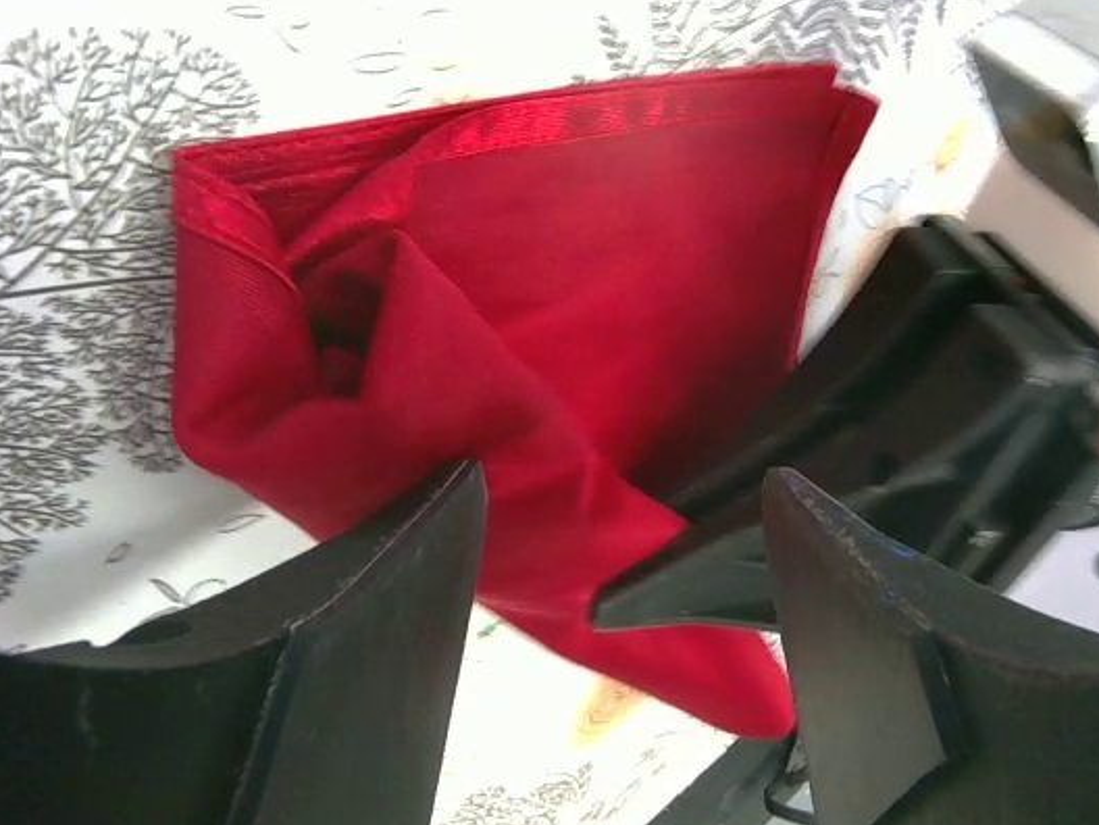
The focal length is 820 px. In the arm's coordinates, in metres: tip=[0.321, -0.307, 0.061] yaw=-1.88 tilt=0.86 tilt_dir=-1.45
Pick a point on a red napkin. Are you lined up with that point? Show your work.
Red napkin: at (548, 284)
Where the gripper would land, going straight down: (542, 436)
Error right in the image ≈ 0.020 m
Error up in the image ≈ 0.020 m
Image right, in the arm's axes = (cos(yaw), sin(yaw)) = (cos(-1.88), sin(-1.88)) = (-0.304, -0.953)
Image up, in the arm's axes = (-sin(yaw), cos(yaw)) = (0.953, -0.304)
Move = error right × image right + error up × image up = 0.020 × (-0.304, -0.953) + 0.020 × (0.953, -0.304) = (0.013, -0.025) m
Goal = tip + move = (0.321, -0.307) + (0.013, -0.025) = (0.334, -0.332) m
Length of the move = √(0.013² + (-0.025)²) = 0.028 m
Lined up (within 0.02 m)? 0.028 ≥ 0.02, so no
